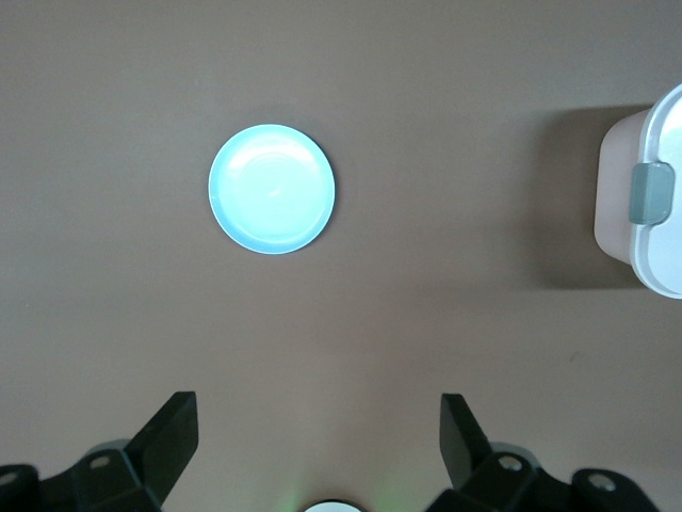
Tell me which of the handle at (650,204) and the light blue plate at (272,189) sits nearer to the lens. The handle
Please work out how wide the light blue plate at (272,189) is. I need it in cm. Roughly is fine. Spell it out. Nineteen centimetres
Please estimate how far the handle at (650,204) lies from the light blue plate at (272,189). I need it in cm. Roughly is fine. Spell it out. Forty-seven centimetres
